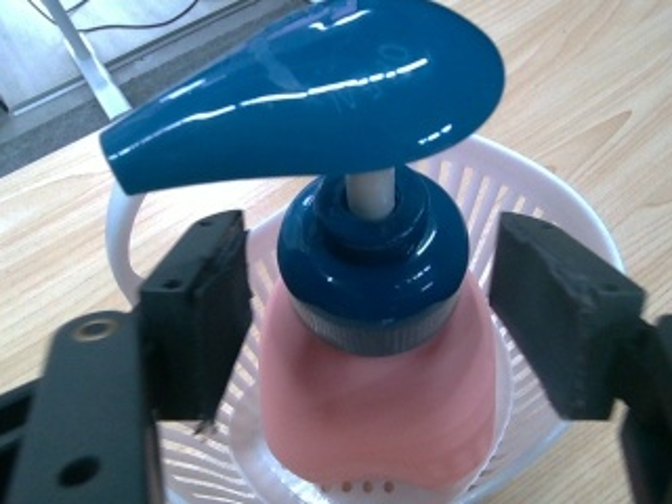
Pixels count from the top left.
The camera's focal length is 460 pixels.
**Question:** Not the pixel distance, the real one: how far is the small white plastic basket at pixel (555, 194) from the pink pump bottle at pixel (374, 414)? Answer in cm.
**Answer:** 8.8

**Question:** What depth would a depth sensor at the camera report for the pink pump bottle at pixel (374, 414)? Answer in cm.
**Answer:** 10.4

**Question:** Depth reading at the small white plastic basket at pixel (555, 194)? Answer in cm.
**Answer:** 14.0

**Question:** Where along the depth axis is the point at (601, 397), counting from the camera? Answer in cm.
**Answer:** 7.6

